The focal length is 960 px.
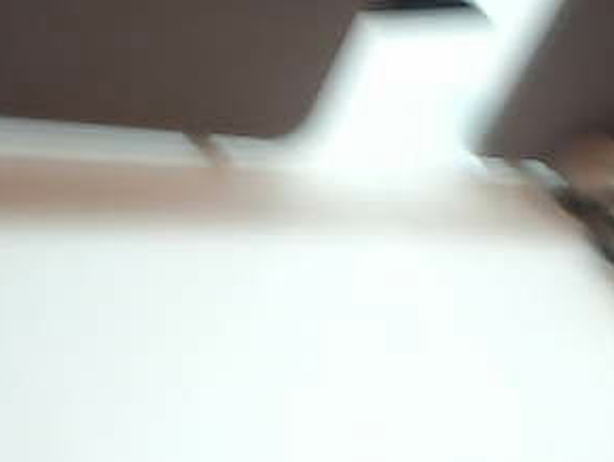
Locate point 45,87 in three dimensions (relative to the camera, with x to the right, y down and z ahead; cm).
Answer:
(-21.7, -11.8, 81.7)

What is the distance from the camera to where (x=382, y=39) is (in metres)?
1.320

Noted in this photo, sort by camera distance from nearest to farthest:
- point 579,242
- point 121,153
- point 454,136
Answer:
1. point 121,153
2. point 579,242
3. point 454,136

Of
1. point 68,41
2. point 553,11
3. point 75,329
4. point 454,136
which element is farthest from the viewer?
point 454,136

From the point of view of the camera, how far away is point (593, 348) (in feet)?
3.035

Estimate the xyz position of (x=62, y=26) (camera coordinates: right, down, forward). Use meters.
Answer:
(-0.194, -0.161, 0.782)

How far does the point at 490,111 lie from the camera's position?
1040 millimetres

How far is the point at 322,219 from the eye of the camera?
36.74 inches

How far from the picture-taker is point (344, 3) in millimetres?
865

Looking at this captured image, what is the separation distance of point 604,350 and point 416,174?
0.284 meters

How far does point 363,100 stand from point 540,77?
22.9 centimetres

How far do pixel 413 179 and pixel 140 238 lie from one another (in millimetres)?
361

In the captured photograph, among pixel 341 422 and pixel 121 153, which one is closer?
pixel 341 422

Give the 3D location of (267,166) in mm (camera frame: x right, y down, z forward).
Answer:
(-39, -65, 970)

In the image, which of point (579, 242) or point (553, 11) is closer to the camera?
point (553, 11)

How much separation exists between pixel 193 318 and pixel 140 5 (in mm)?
257

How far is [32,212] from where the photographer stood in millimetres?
789

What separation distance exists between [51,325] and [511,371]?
402 millimetres

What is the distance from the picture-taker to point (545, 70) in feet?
3.337

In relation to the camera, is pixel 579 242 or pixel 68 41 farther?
pixel 579 242

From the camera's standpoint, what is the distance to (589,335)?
0.939m

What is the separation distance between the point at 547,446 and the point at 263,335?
255 mm

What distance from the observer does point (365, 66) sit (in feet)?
4.045
